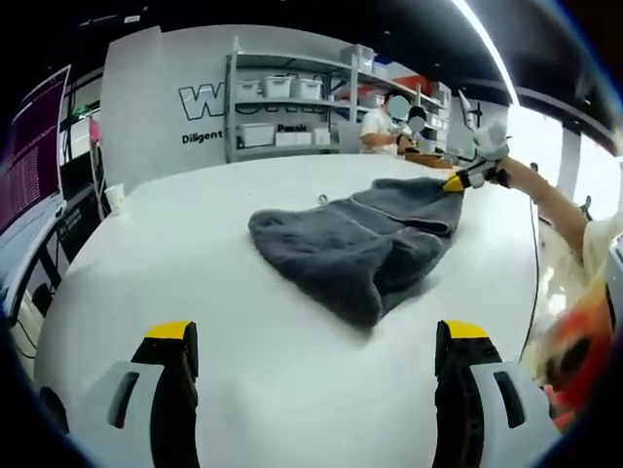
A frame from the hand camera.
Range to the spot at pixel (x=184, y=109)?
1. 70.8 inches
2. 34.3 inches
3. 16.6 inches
1.
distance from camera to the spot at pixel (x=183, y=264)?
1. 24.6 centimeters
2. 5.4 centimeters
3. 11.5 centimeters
1.
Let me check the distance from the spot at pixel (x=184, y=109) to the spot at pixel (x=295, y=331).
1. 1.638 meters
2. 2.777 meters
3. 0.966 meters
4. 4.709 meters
2.
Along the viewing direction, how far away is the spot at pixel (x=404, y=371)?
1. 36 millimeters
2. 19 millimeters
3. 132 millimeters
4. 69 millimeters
3.
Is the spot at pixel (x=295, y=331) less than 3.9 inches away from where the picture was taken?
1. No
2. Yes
1.
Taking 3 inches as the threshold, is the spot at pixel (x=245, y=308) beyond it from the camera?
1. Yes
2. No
1.
